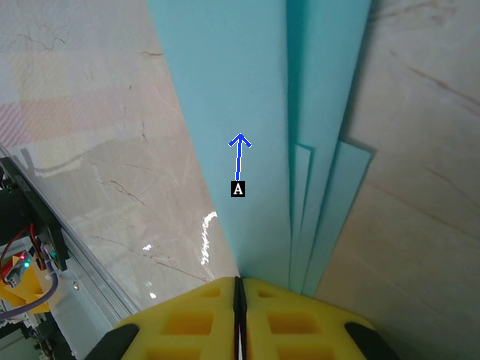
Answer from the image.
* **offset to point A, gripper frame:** left by 0.1 cm, up by 5.0 cm, forward by 0.4 cm
